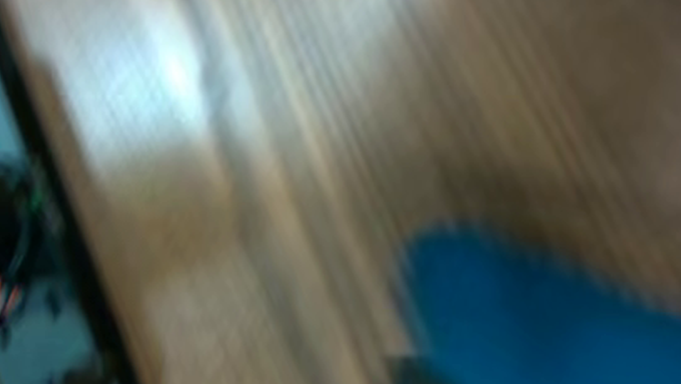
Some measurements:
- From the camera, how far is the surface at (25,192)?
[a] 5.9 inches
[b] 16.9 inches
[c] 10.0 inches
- c
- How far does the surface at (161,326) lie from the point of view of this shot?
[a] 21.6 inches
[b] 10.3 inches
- b
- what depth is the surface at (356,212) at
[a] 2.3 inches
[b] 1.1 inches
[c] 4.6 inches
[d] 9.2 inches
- d
